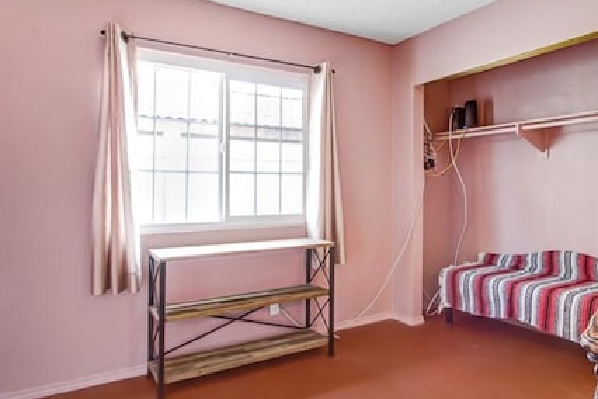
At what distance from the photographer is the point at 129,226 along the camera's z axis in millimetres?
2687

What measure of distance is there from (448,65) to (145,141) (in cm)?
225

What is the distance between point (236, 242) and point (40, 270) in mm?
1140

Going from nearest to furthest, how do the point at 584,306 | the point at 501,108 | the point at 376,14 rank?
the point at 584,306, the point at 376,14, the point at 501,108

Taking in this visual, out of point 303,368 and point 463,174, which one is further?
point 463,174

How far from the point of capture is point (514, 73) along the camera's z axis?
11.6ft

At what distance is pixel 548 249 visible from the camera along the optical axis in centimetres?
330

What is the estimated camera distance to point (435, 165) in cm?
393

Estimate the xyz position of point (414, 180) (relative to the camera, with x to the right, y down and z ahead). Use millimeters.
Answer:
(1018, -167, 3610)

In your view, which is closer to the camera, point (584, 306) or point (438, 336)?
point (584, 306)

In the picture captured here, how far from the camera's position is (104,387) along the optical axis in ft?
8.92

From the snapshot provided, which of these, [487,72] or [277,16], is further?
[487,72]

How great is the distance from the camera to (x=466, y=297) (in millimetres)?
3326

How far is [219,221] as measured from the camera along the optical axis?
3.14m

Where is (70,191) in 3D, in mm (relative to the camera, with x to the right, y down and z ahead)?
(-1308, -48, 2678)

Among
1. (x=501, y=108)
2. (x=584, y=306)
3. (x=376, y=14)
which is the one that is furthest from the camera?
(x=501, y=108)

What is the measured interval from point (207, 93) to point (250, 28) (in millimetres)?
572

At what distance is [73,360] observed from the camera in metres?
2.71

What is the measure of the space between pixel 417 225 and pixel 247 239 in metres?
1.48

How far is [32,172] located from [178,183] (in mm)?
798

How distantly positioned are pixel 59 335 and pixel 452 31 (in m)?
3.30

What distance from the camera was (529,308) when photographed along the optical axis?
284 centimetres

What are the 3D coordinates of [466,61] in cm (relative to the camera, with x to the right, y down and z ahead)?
(124, -102, 299)
